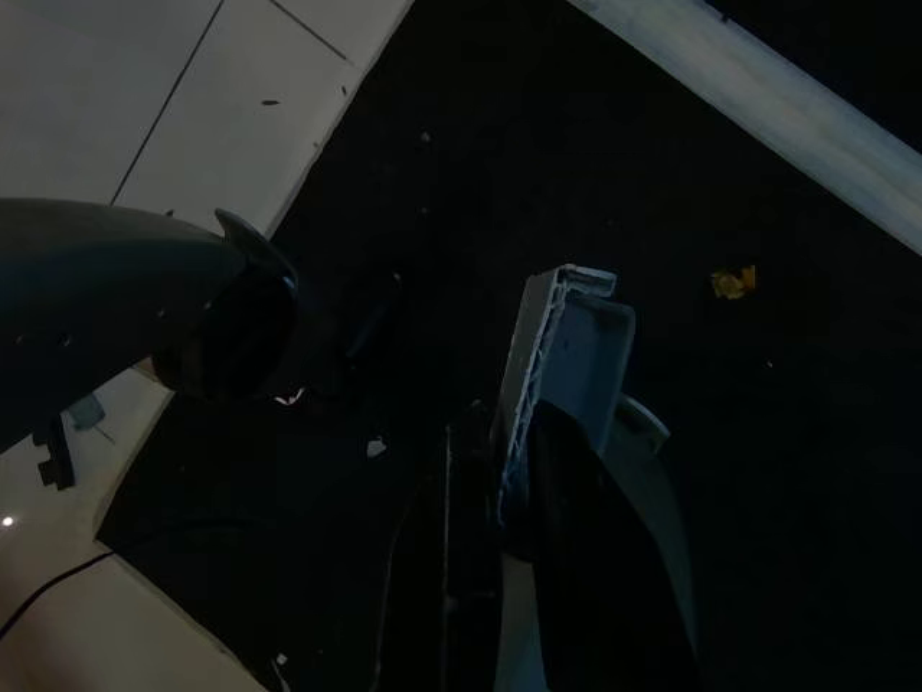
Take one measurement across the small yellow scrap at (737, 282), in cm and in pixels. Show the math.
Real span ≈ 4.2 cm
Edge pixels: (712, 287), (756, 280)
Apparent span = √((756 − 712)² + (287 − 280)²) = 45 px
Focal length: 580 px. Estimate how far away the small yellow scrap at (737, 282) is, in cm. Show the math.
Depth = focal length × real span ÷ apparent span = 580 × 4.2 ÷ 45 = 54.1 cm
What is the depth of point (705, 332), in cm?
58.5
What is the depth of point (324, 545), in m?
0.712
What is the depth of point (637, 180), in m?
0.583
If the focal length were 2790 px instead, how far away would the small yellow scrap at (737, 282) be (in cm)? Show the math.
Depth = focal length × real span ÷ apparent span = 2790 × 4.2 ÷ 45 = 260.4 cm
